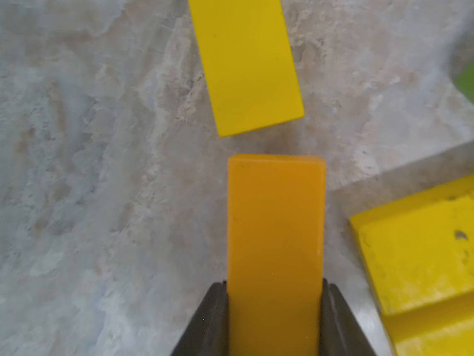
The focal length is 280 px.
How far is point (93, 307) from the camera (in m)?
0.11
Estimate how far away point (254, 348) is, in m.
0.08
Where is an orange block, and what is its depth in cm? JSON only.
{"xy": [262, 305], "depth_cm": 8.0}
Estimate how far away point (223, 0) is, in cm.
9.1
